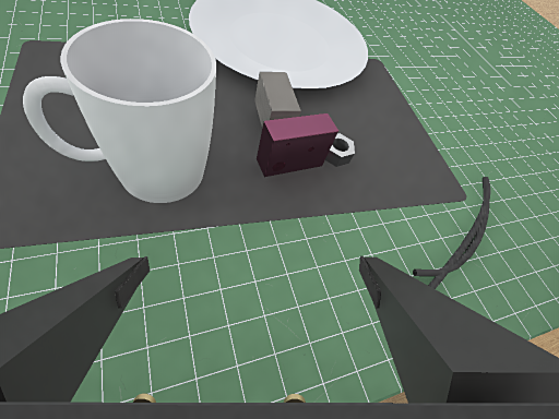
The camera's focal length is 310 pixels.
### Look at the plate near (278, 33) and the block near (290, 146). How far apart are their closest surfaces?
0.09 m

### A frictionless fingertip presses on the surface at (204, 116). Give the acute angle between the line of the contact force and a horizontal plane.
2°

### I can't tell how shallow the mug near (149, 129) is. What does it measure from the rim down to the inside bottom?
0.11 m

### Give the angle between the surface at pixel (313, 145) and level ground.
87°

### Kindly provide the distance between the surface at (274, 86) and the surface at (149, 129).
0.18 m

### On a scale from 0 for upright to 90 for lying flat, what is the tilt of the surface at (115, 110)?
0°

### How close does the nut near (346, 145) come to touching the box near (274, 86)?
0.04 m

